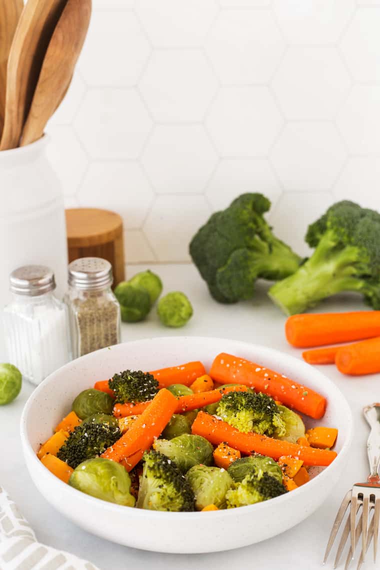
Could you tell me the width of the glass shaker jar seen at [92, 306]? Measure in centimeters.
To grasp the glass shaker jar seen at [92, 306], the gripper must open about 4.3 cm.
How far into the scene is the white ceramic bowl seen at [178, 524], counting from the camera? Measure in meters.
From where the picture was taken, the white ceramic bowl seen at [178, 524] is about 0.646 m away.
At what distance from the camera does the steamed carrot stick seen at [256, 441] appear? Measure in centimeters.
From where the picture was taken, the steamed carrot stick seen at [256, 441] is about 74.8 cm away.
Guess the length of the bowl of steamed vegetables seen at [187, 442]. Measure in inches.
In the real world, the longest dimension of the bowl of steamed vegetables seen at [187, 442] is about 9.1 in.
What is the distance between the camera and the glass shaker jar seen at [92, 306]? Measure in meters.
The distance from the camera to the glass shaker jar seen at [92, 306] is 0.902 m.
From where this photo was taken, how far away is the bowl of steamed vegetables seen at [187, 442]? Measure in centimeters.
From the lens, the bowl of steamed vegetables seen at [187, 442] is about 73.3 cm away.
